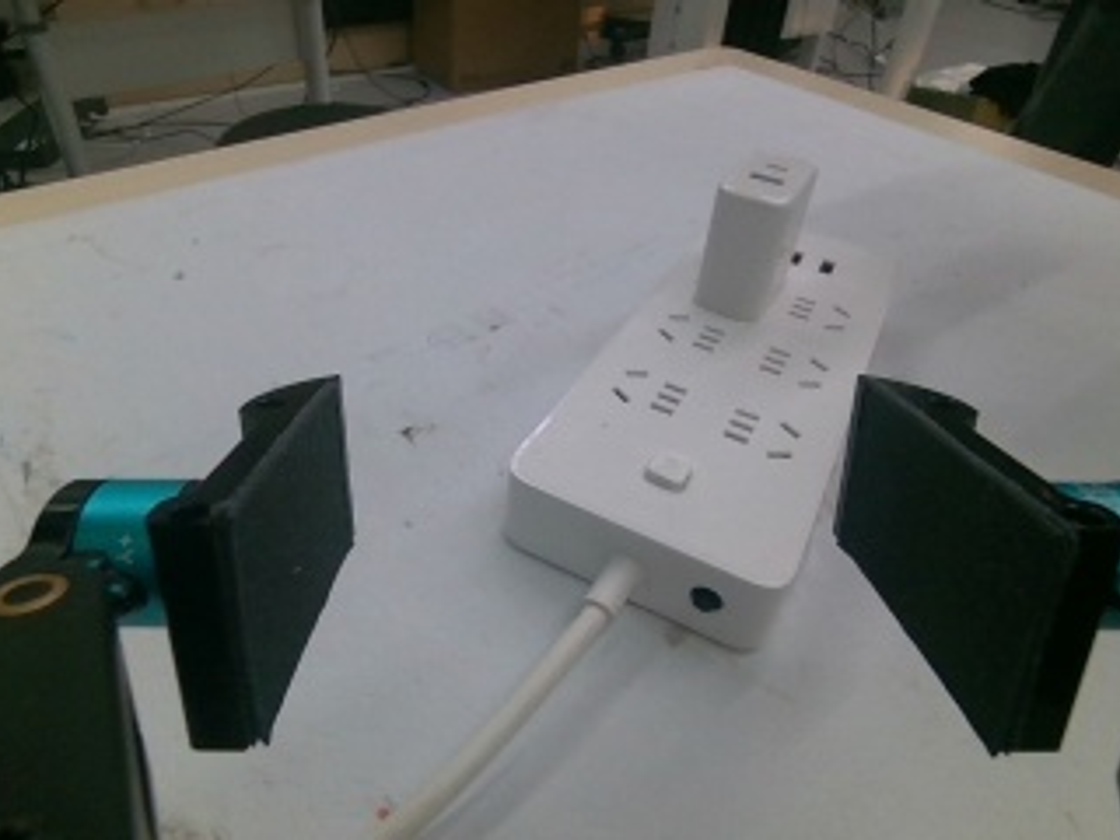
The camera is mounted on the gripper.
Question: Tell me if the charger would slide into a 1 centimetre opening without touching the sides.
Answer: no

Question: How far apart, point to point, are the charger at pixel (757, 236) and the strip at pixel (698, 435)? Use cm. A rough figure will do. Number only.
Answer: 8

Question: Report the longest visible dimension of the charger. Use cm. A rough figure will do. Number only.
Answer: 6

